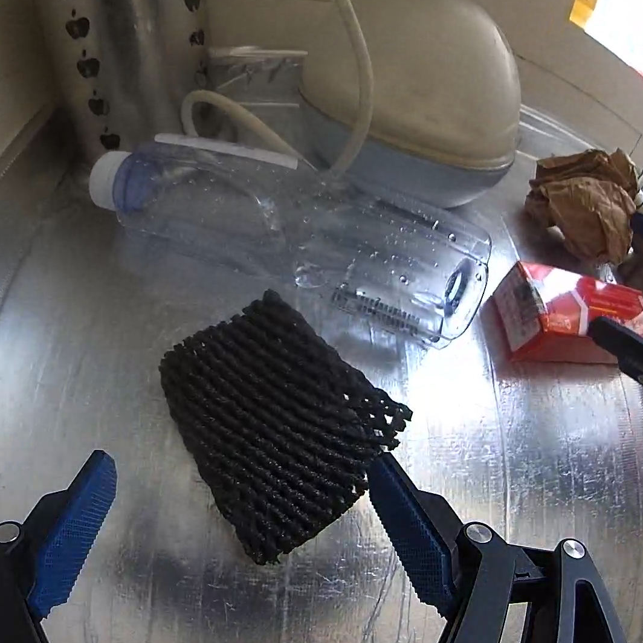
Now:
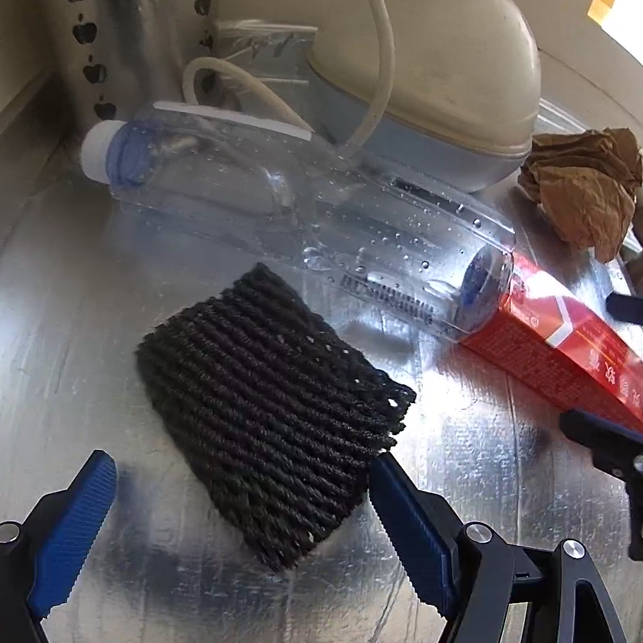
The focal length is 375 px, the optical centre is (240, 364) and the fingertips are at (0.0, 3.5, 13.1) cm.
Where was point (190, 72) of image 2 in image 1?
[188, 104]
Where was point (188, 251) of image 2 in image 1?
[189, 272]
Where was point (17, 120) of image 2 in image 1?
[28, 149]
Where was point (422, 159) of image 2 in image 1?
[404, 179]
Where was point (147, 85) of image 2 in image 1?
[148, 116]
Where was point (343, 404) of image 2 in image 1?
[336, 419]
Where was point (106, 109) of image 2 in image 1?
[111, 140]
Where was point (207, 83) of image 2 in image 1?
[204, 112]
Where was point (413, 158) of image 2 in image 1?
[396, 178]
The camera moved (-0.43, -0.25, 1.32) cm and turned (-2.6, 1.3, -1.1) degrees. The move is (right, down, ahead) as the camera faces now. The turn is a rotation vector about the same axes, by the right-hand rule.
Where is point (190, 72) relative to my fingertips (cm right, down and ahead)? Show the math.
Match in image 1: (188, 104)
Lens distortion: too large to triangulate
Depth by eye ≈ 14.0 cm
Right of the camera ≈ -2.4 cm
Down from the camera ≈ -14.1 cm
From the fingertips = (right, down, depth) − fingertips = (-2.4, -14.1, 14.0) − (0.0, 3.5, 13.1) = (-2.4, -17.6, 0.9) cm
Between the fingers? no
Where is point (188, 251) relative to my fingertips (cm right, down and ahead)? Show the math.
Match in image 1: (189, 272)
Lens distortion: small
Without the rotation = (189, 272) rotated by (2.6, -1.3, 1.1) degrees = (182, 252)
Parallax in x = 182 − 188 = -6 px, too small to triangulate
Depth by eye ≈ 16.2 cm
Right of the camera ≈ -2.3 cm
Down from the camera ≈ -5.1 cm
From the fingertips = (right, down, depth) − fingertips = (-2.3, -5.1, 16.2) − (0.0, 3.5, 13.1) = (-2.3, -8.6, 3.1) cm
Between the fingers? no
